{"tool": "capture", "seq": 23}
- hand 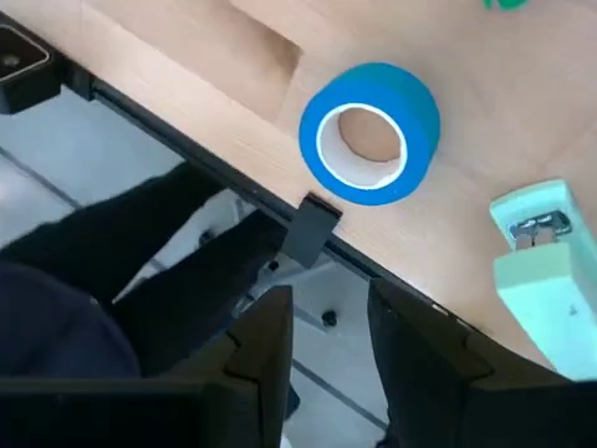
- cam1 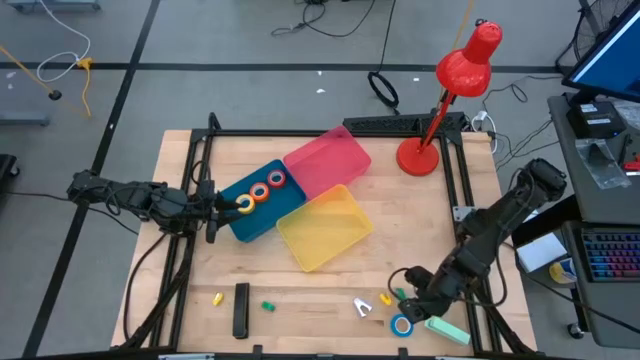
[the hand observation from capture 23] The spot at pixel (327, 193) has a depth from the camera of 24.5 cm.
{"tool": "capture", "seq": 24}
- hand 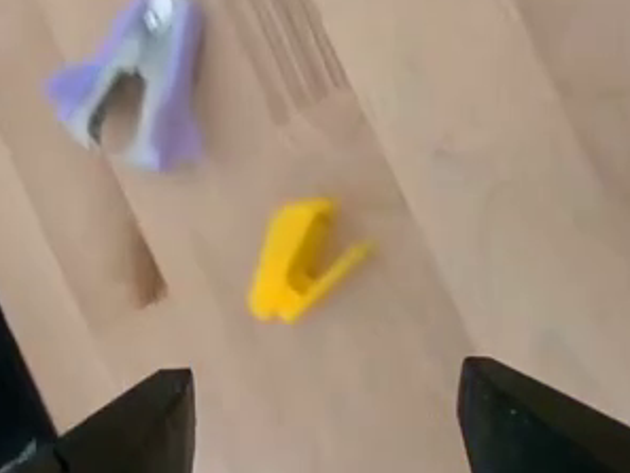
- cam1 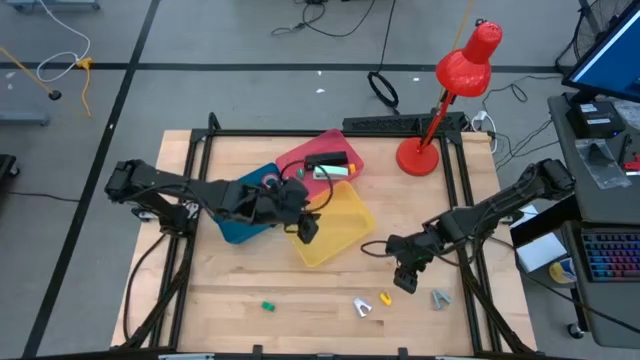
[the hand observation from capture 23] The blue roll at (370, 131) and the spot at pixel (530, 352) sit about 17.5 cm from each other.
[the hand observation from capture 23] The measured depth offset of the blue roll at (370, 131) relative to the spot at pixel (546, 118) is 3.8 cm.
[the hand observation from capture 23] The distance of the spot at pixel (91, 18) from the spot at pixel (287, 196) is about 16.0 cm.
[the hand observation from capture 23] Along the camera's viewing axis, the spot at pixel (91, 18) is 23.9 cm out.
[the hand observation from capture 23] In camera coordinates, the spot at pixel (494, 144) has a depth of 18.6 cm.
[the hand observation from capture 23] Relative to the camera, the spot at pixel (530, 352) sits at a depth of 25.4 cm.
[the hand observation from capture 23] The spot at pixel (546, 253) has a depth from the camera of 16.3 cm.
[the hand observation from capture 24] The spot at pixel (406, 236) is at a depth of 20.1 cm.
